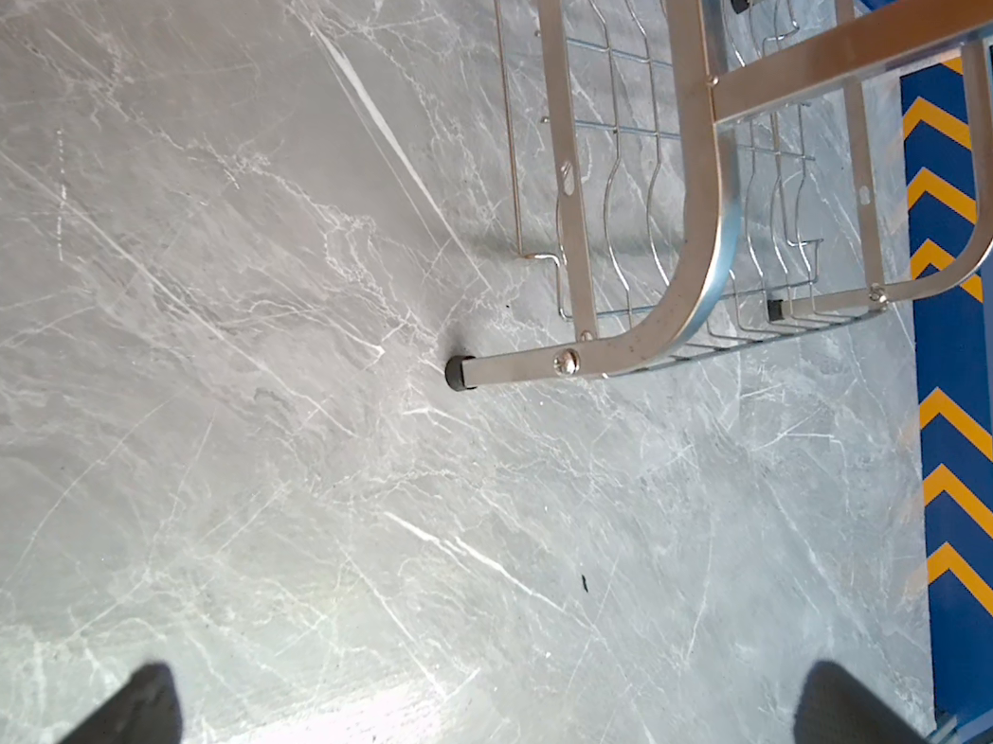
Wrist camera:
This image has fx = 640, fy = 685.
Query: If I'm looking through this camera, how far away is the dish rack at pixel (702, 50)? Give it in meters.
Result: About 0.186 m
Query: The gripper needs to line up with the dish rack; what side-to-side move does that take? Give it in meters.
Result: Right: 0.064 m
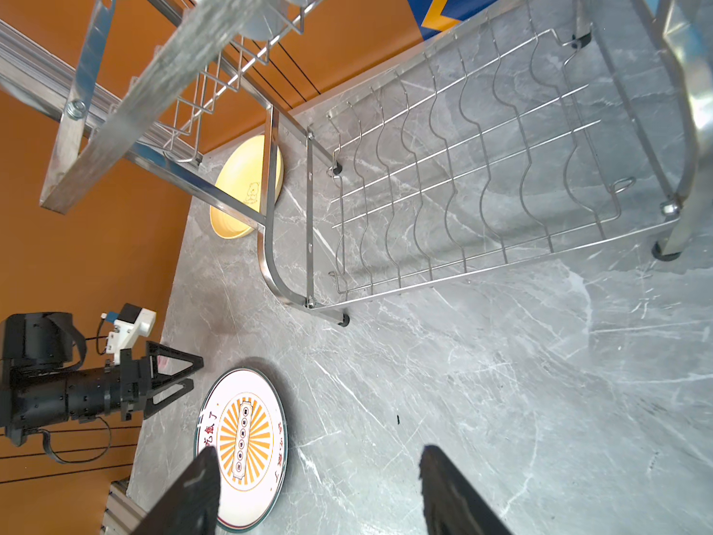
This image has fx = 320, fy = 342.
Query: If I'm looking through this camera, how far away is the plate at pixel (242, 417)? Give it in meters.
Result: About 0.498 m
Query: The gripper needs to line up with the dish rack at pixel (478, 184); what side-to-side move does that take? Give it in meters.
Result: Right: 0.186 m
